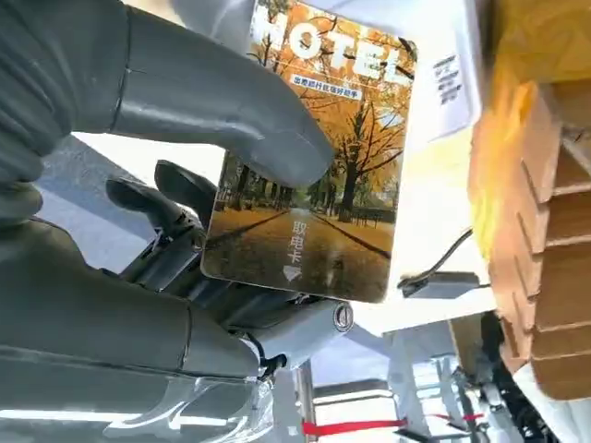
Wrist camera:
[INFO] pixel <282, 383> observed depth: 1395 mm
[INFO] pixel <494, 420> camera depth: 1601 mm
[INFO] pixel <581, 266> depth from viewpoint: 191 mm
